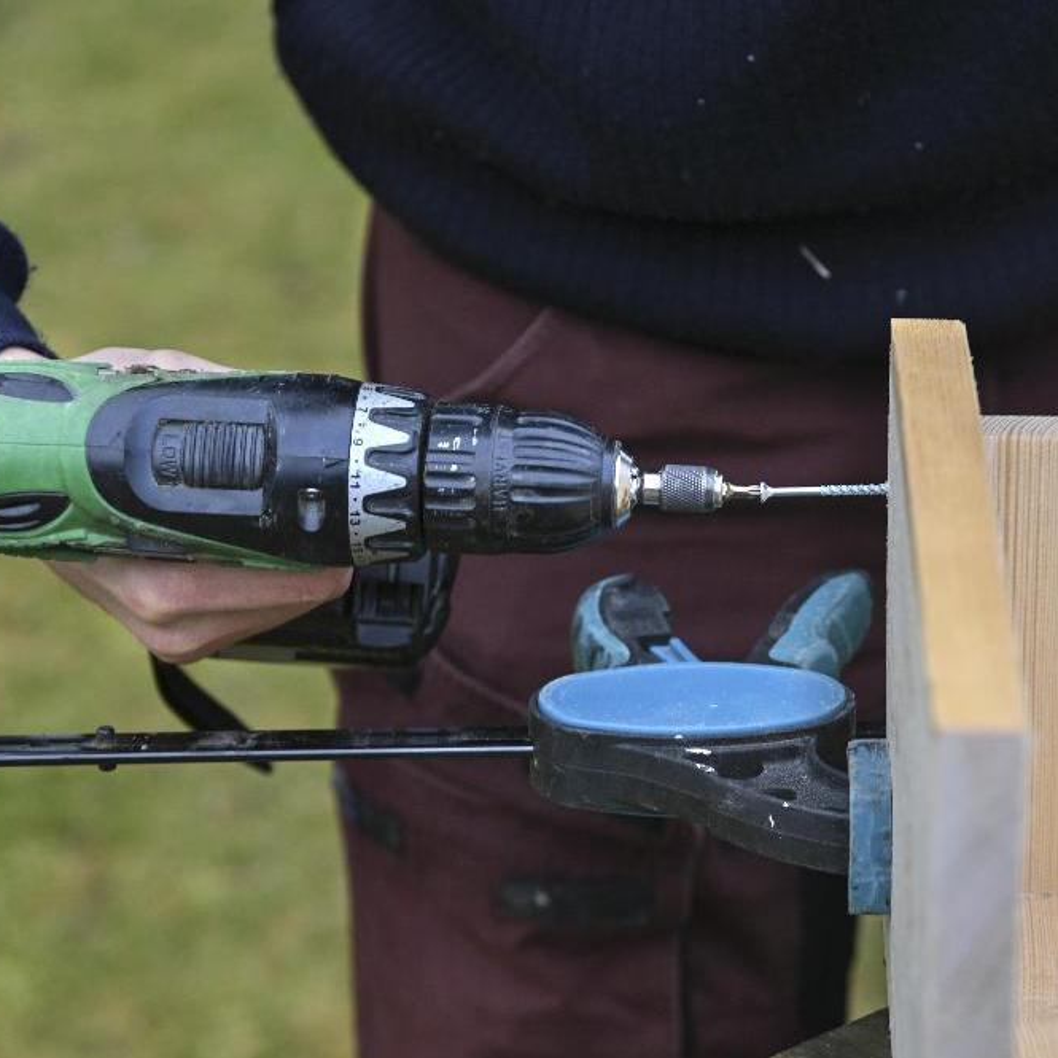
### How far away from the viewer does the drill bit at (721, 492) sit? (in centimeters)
76.9 centimeters

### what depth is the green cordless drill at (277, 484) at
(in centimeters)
73.4 centimeters

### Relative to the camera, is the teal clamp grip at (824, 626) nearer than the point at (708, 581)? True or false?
True

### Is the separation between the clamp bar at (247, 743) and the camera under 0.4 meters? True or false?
False

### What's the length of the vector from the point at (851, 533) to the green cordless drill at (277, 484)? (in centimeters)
22.0 centimeters

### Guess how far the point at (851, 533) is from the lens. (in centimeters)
89.0 centimeters

